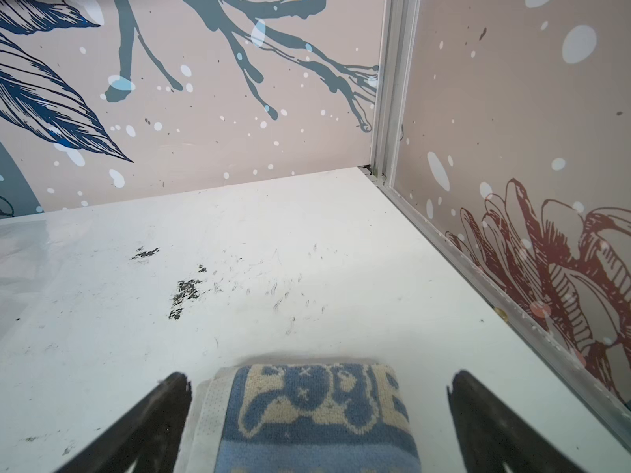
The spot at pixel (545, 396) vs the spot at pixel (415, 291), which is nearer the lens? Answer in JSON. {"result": "spot at pixel (545, 396)"}
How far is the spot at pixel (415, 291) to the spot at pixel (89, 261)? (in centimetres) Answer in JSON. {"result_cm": 36.6}
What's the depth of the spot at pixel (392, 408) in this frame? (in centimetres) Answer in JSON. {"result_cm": 16.0}
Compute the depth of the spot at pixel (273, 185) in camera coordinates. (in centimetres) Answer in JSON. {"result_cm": 44.6}
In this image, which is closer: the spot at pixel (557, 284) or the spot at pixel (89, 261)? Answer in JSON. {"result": "spot at pixel (557, 284)"}
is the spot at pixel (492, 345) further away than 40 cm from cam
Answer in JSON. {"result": false}
